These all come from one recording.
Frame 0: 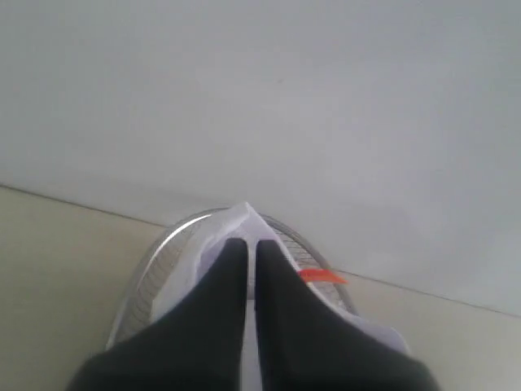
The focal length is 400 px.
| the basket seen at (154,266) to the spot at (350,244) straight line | 192 mm |
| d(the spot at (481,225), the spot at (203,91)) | 298 mm |
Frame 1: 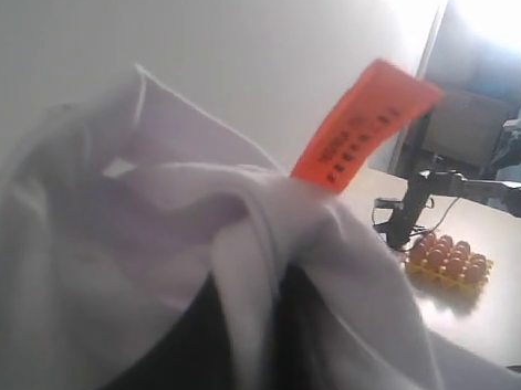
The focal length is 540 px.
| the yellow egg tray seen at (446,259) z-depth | 1469 mm |
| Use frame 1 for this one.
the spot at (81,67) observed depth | 575 mm |
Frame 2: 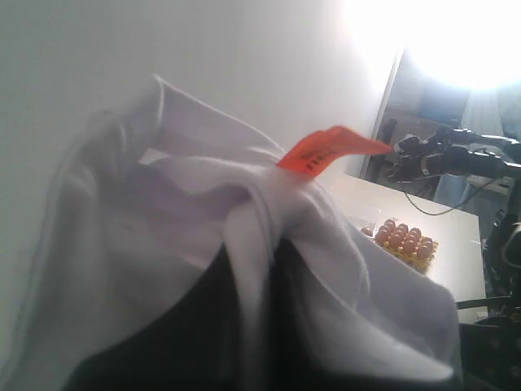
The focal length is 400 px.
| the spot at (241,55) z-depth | 804 mm |
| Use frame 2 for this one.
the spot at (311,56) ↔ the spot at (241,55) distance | 402 mm |
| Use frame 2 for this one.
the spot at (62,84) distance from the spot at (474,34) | 3378 mm |
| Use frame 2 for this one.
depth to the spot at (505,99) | 3569 mm |
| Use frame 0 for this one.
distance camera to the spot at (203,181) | 310 mm |
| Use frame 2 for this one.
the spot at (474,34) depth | 3097 mm |
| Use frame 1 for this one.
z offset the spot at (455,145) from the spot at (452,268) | 2722 mm |
